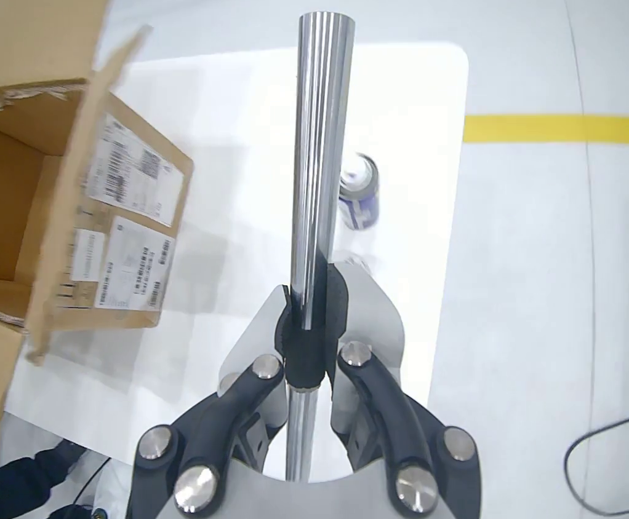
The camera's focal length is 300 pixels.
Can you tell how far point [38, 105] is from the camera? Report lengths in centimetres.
33.0 centimetres
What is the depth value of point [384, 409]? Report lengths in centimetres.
7.2 centimetres
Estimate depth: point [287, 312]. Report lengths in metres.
0.116 metres
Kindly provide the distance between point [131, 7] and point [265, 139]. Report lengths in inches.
64.2 inches
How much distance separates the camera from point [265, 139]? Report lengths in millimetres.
408 millimetres
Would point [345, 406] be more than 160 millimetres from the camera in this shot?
No
